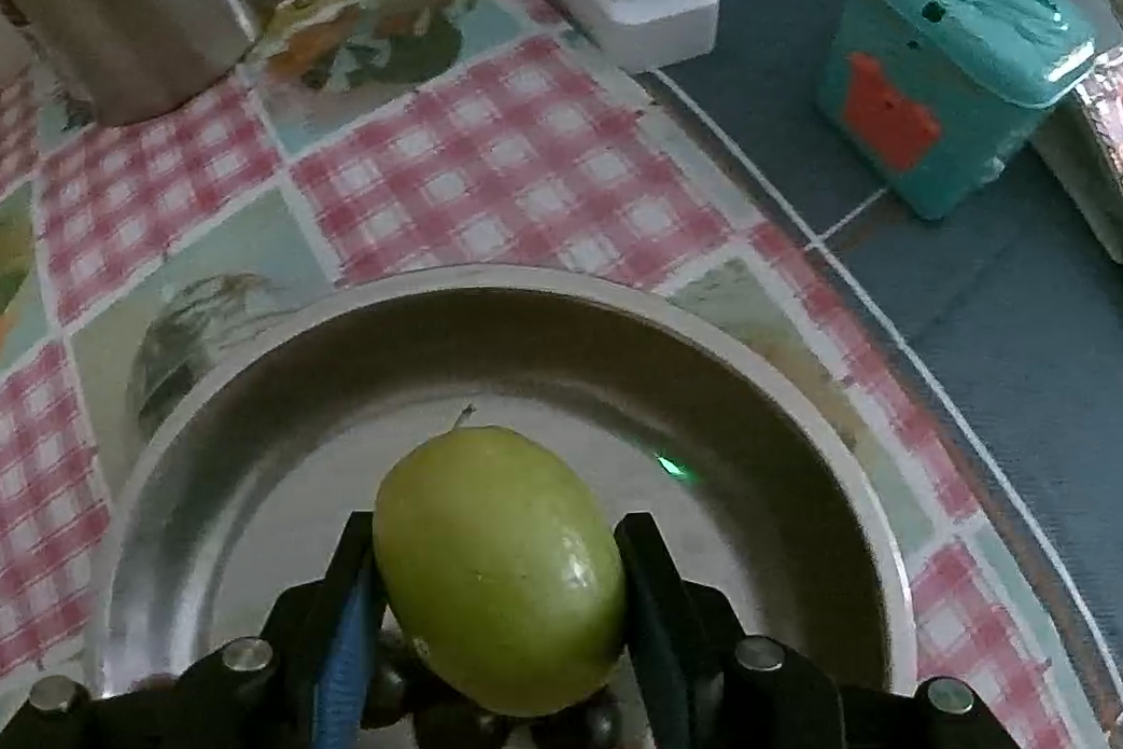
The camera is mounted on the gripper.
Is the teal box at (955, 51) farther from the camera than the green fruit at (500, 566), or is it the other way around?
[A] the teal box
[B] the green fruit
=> [A]
